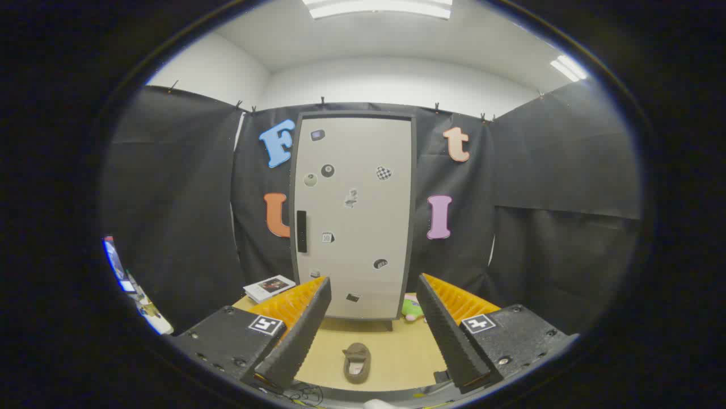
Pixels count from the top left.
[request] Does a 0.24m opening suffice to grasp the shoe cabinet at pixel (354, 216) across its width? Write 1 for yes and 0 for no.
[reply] 0
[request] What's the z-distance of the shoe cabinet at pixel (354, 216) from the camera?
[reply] 53.9cm.
